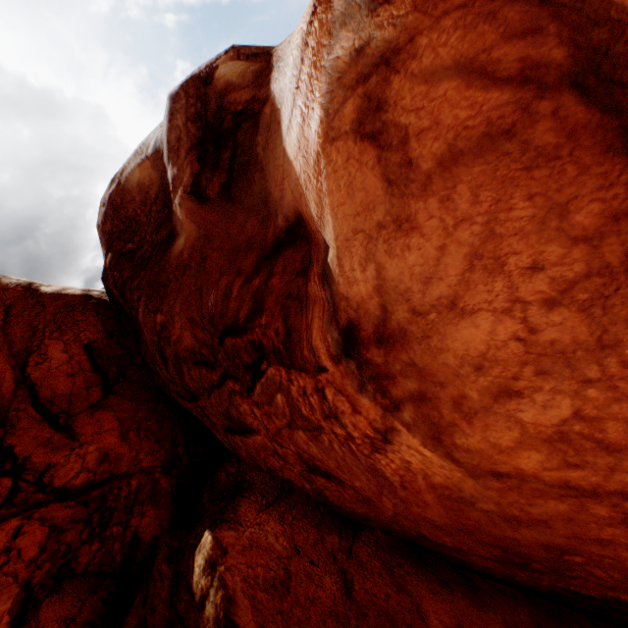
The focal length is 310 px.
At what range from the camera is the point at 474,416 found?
3562 millimetres

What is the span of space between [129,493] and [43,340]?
18.2 ft

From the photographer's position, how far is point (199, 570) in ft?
21.0

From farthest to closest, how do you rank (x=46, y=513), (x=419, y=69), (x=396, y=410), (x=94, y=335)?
(x=94, y=335) → (x=46, y=513) → (x=396, y=410) → (x=419, y=69)

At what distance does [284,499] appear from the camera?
7.76 m

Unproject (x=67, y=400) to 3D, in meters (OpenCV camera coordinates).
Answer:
(-7.77, 2.73, 9.88)

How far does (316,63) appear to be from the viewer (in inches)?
150

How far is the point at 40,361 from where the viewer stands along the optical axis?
9703 millimetres

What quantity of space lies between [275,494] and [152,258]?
24.6ft

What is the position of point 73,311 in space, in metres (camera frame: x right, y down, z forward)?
(-8.48, -0.09, 11.05)

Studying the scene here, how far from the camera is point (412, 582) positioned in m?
6.29

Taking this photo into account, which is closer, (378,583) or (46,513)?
(378,583)

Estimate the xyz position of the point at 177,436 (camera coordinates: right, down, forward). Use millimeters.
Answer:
(-4846, 4325, 11117)

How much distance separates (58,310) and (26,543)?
680 centimetres

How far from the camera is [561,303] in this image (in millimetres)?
2740

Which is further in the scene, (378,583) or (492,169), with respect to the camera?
(378,583)

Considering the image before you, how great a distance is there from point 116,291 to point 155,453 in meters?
5.74

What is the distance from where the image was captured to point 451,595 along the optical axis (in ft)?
20.3

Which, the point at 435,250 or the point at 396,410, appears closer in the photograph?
the point at 435,250

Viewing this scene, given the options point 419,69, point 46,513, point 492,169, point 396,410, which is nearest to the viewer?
point 492,169

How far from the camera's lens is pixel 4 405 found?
344 inches

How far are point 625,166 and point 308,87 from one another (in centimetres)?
346

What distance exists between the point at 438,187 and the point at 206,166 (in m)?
5.59
